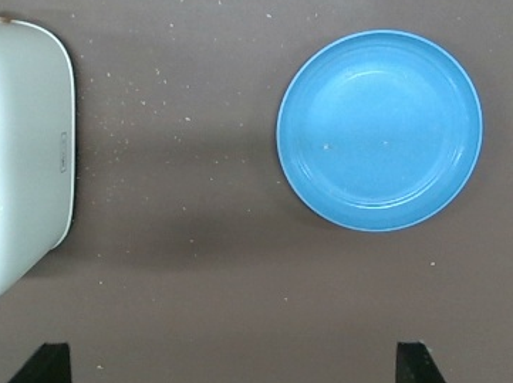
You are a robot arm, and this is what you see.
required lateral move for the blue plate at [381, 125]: Right.
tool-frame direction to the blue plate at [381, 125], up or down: Up.
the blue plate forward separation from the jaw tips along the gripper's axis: 0.39 meters.
